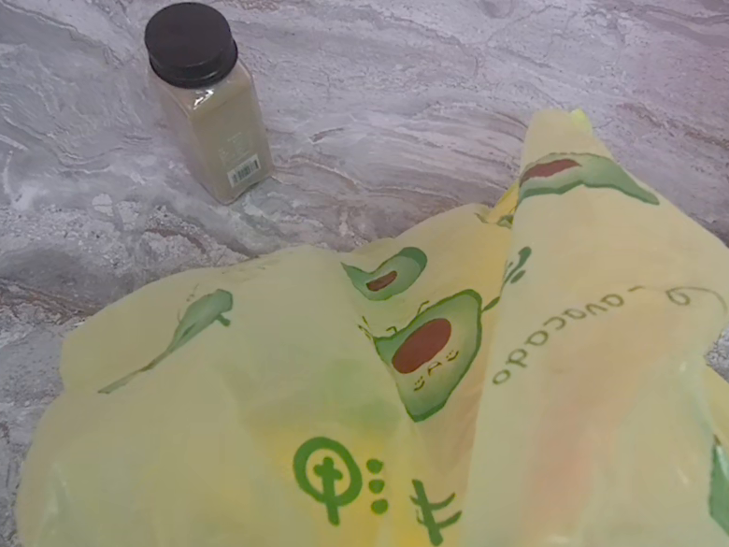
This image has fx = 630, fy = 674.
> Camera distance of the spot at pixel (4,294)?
400 millimeters.
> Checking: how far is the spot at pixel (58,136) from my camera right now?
451 millimeters.
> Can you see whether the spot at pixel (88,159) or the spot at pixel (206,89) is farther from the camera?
The spot at pixel (88,159).
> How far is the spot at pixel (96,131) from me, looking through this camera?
452 millimeters.
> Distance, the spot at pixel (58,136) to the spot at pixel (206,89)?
155 millimeters.
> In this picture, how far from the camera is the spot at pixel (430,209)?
422 millimeters.
